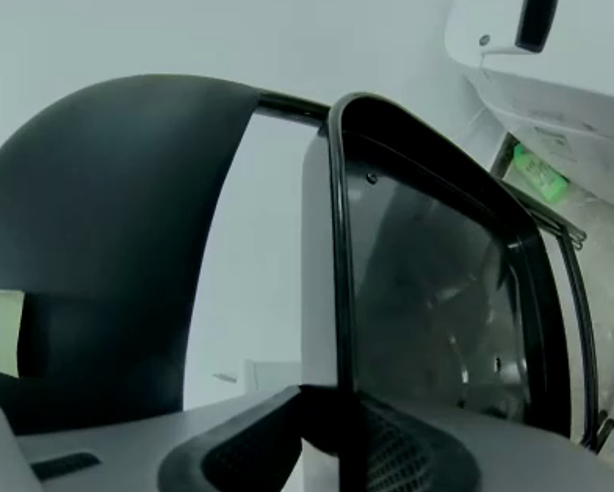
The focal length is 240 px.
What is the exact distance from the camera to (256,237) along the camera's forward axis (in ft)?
2.035

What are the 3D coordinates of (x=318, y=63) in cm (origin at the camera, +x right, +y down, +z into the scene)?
(2.2, -40.4, 46.1)

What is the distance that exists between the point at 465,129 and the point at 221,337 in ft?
3.362

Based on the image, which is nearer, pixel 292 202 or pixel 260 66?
pixel 260 66

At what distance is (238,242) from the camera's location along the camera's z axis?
0.615 meters

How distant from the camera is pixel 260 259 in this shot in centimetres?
65.2

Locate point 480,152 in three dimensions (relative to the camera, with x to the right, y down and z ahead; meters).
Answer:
(0.547, -0.311, 0.637)

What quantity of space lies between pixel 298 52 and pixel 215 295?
65.8 cm

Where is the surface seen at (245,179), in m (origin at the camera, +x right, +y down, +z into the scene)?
(-0.146, -0.158, 0.547)

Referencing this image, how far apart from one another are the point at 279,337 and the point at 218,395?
1.535 feet

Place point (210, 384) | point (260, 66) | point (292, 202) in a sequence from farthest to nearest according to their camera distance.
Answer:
1. point (210, 384)
2. point (292, 202)
3. point (260, 66)

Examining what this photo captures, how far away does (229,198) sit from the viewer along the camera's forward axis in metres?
0.559

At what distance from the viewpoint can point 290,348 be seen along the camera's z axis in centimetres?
84.9

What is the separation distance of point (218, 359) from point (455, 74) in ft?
3.901

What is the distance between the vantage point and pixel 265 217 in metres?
0.601

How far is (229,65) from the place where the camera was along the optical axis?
0.429 m

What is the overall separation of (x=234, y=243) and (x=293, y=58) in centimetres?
46.0

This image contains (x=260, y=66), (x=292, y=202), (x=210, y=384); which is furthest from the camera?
(x=210, y=384)

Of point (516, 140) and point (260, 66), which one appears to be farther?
point (516, 140)

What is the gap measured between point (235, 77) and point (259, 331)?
731 millimetres

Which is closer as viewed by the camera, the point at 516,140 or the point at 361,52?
the point at 361,52

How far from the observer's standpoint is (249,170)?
0.541 m

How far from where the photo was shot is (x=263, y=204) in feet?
1.923
